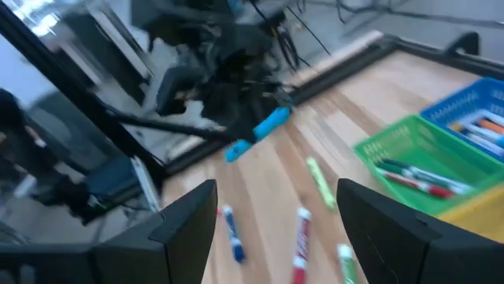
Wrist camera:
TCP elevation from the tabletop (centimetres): 28.4
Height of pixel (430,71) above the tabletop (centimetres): 0.0
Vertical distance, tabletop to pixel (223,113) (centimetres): 22.2
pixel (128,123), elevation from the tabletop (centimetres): 17.8
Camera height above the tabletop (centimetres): 36.4
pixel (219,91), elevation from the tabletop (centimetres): 24.7
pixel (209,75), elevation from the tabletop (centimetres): 26.5
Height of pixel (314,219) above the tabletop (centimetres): 0.0
